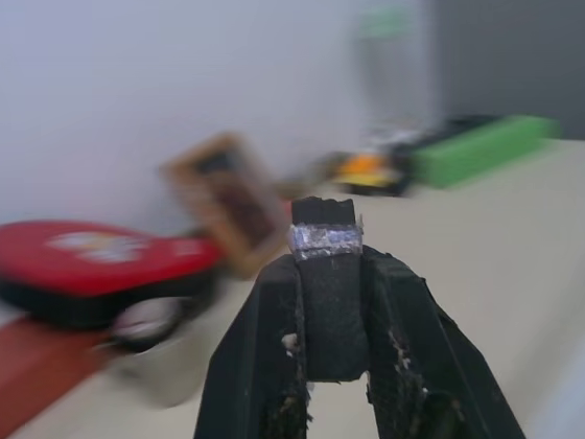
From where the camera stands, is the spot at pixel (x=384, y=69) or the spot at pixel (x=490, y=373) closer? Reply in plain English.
It looks like the spot at pixel (x=490, y=373) is nearer.
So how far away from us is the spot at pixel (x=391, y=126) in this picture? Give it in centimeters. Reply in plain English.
I'd say 84.8 cm.
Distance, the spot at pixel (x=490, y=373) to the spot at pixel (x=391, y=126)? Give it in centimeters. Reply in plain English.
About 83.1 cm, straight-line.
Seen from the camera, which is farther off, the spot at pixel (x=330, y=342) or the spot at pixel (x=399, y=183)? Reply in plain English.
The spot at pixel (x=399, y=183) is the more distant one.
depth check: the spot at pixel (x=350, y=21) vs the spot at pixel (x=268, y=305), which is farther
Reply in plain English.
The spot at pixel (x=350, y=21) is farther.
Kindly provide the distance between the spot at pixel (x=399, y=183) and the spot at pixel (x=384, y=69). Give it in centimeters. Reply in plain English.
It comes to 26.0 cm.
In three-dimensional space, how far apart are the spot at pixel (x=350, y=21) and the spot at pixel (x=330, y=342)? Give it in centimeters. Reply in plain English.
Around 85.6 cm.
